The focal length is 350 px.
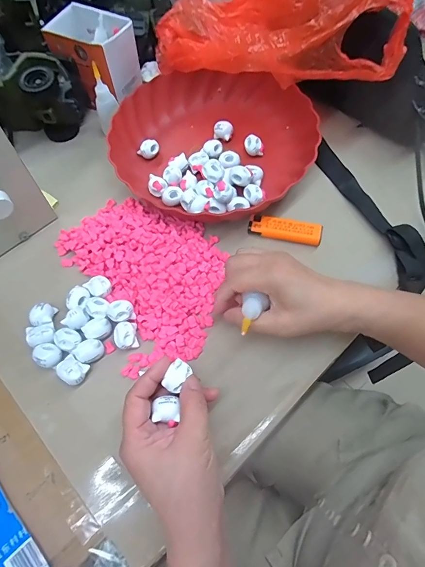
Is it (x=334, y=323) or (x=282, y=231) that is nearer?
(x=334, y=323)

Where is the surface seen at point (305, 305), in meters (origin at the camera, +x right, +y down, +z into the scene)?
(0.080, 0.019, 0.301)

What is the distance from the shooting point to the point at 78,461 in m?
0.30

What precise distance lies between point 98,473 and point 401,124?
0.51 m

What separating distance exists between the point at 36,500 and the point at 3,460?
45 mm

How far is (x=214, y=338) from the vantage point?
34.6 cm

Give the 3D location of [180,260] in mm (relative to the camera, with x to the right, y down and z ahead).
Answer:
(-33, -24, 362)

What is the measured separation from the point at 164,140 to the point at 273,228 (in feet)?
0.68

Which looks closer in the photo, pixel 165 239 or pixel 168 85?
pixel 165 239

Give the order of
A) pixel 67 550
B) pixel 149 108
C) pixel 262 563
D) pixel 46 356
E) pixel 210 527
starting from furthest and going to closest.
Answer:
1. pixel 149 108
2. pixel 262 563
3. pixel 46 356
4. pixel 67 550
5. pixel 210 527

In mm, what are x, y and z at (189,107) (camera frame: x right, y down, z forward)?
(-32, -245, 492)

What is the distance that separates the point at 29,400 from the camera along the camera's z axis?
0.32m

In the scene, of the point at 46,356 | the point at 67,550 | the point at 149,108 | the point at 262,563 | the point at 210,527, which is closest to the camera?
the point at 210,527

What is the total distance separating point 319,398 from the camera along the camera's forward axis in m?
0.42

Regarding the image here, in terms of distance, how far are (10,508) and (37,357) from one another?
0.390 feet

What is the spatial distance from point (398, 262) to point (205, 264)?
20.7cm

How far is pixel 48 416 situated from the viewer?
1.034 ft

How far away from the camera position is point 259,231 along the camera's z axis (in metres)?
0.39

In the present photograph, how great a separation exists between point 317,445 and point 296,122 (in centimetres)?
40.1

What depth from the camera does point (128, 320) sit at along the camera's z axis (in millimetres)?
342

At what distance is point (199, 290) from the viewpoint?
35.9 centimetres

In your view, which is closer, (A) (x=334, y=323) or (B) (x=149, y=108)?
(A) (x=334, y=323)

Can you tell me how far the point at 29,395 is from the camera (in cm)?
32.3
